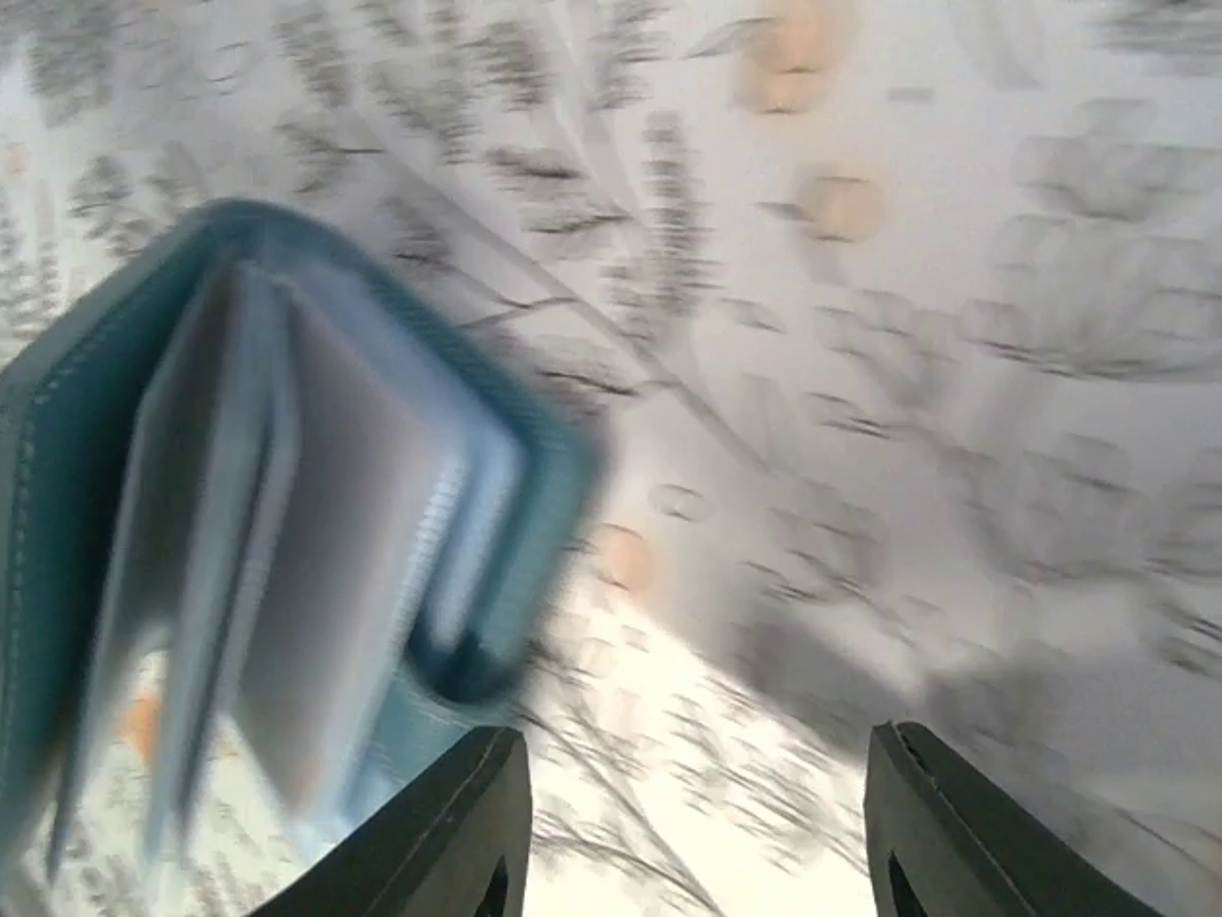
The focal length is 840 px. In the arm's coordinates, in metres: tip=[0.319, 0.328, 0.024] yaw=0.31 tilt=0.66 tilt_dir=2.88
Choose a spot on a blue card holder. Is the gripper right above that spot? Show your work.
Blue card holder: at (55, 428)
Spot straight below the gripper: (775, 725)
Error right in the picture: about -0.072 m
Error up in the picture: about 0.040 m
Picture right, in the arm's axes = (cos(yaw), sin(yaw)) = (cos(0.31), sin(0.31)) = (0.952, 0.305)
Picture up, in the arm's axes = (-sin(yaw), cos(yaw)) = (-0.305, 0.952)
Move = error right * picture right + error up * picture up = -0.072 * (0.952, 0.305) + 0.040 * (-0.305, 0.952) = (-0.081, 0.016) m
New position = tip + move = (0.319, 0.328) + (-0.081, 0.016) = (0.238, 0.344) m
Length of the move = sqrt((-0.081)^2 + 0.016^2) = 0.083 m
Lined up (within 0.02 m)? 0.083 >= 0.02, so no
